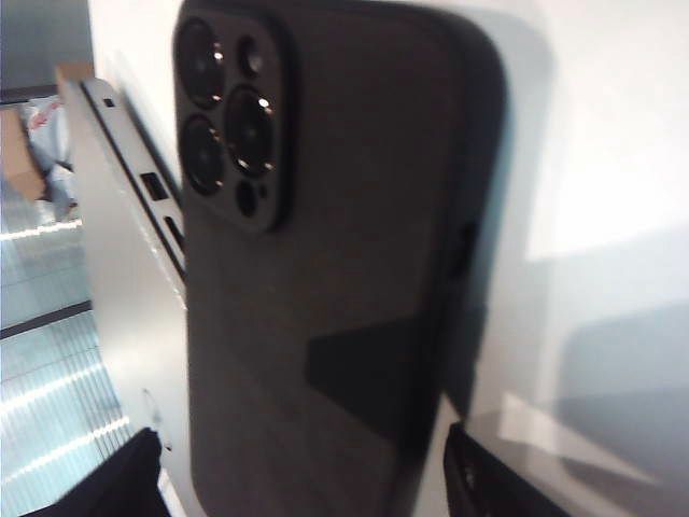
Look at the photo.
How much space is there between your fingertips and the phone? Answer: About 6.2 centimetres.
